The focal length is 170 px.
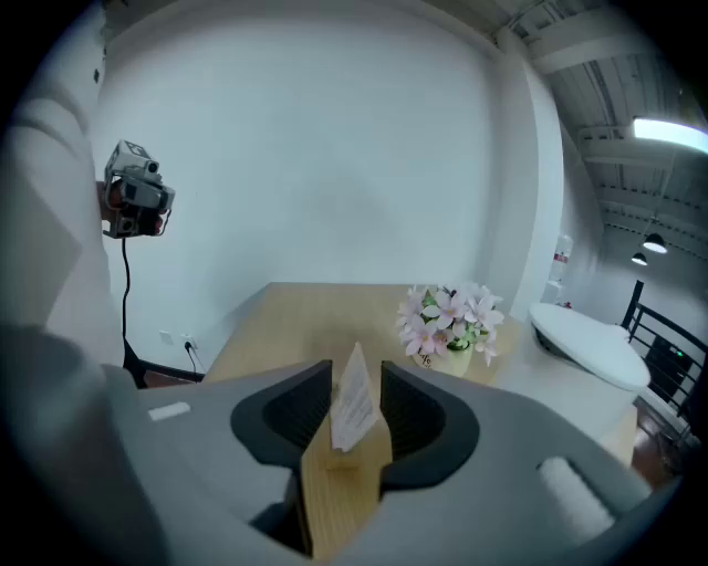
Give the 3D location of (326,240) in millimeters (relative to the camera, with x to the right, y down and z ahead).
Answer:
(-120, -169, 682)

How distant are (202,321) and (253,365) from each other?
72.7cm

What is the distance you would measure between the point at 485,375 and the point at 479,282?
2.757ft

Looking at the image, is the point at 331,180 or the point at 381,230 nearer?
the point at 331,180

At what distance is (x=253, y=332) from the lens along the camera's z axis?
37.3cm

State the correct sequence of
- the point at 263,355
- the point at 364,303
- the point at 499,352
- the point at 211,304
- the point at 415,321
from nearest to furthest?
the point at 415,321
the point at 263,355
the point at 499,352
the point at 364,303
the point at 211,304

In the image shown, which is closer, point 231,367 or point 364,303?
point 231,367

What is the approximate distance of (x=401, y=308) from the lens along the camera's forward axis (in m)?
0.296

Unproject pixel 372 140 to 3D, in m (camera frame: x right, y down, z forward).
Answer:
(0.069, -0.582, 0.574)

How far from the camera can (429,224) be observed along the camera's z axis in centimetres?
74.2

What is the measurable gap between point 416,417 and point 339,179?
72.8cm

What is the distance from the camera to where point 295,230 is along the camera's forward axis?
64.6cm

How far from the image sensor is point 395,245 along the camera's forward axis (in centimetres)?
74.5

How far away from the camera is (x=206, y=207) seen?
1.751 ft

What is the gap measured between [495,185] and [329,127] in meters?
0.962

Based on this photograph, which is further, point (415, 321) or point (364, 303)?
point (364, 303)

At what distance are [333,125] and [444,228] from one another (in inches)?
27.03

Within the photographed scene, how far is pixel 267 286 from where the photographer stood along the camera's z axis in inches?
25.20

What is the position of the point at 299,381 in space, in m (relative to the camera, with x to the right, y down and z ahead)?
(-0.029, 0.052, 0.076)

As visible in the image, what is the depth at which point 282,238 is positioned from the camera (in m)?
0.645

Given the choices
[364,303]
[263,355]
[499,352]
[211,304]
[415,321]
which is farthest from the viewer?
[211,304]

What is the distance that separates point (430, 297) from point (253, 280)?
711mm

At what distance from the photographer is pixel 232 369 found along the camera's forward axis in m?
0.256
